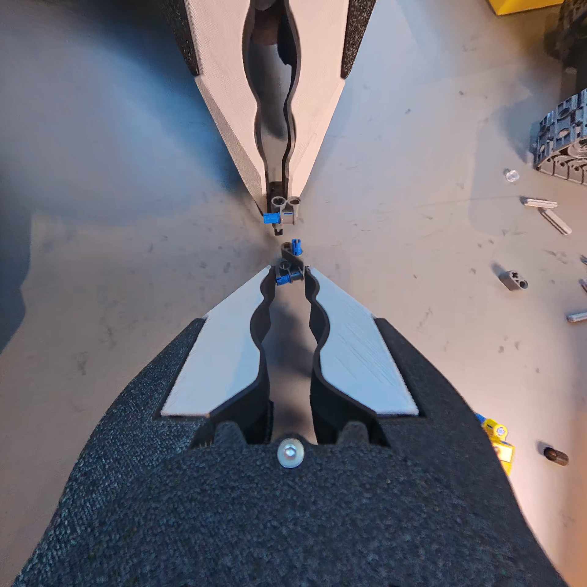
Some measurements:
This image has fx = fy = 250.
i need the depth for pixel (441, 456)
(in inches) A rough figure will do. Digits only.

2

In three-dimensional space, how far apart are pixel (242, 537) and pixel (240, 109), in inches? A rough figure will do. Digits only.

6

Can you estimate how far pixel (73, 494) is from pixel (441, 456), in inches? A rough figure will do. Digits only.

3

